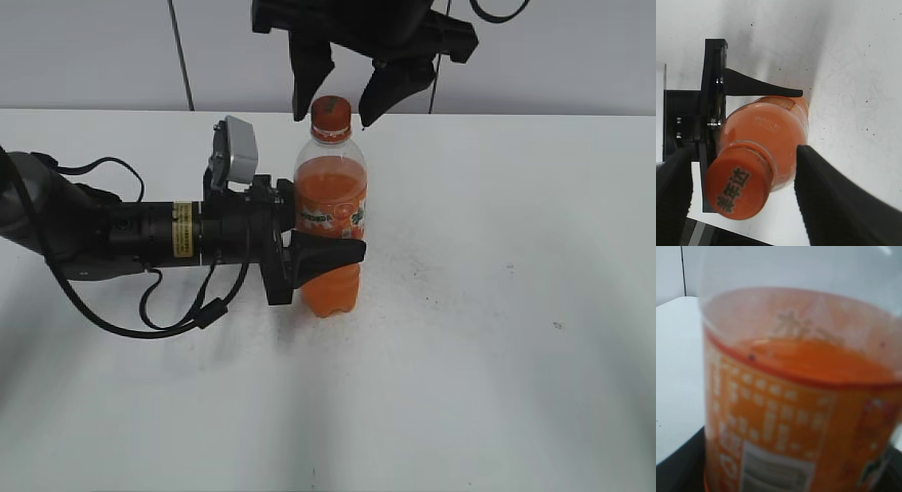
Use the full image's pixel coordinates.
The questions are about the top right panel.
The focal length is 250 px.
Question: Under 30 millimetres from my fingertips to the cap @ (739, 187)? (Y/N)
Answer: Y.

